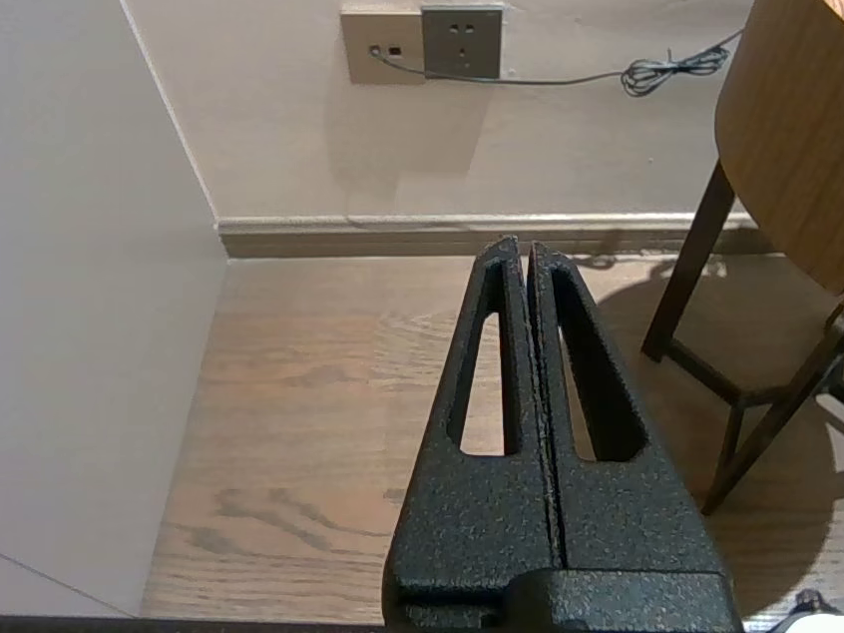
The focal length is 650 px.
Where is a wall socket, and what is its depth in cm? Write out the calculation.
Pixel: (441, 40)
Opposite edges: (346, 49), (500, 40)
Size in the image = sqrt((500 - 346)**2 + (49 - 40)**2) = 154 px
True size ~ 18.9 cm
Depth = focal length * true size / size in the image = 650 * 18.9 / 154 = 79.8 cm
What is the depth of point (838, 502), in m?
0.853
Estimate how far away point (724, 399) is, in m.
0.942
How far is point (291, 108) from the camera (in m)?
0.874
